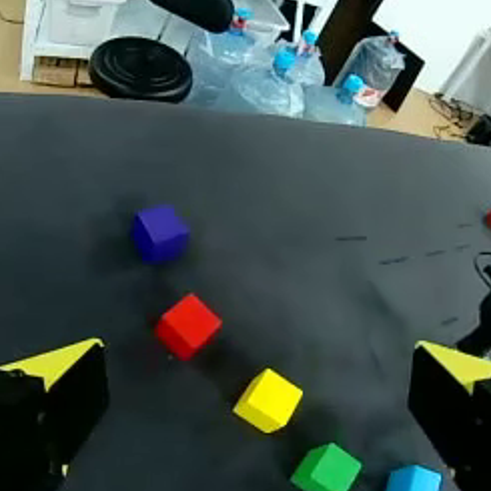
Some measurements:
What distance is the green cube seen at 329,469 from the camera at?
8.9 inches, roughly.

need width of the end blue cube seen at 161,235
Something like 1.6 inches.

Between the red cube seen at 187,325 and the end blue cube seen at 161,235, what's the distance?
My estimate is 2.8 inches.

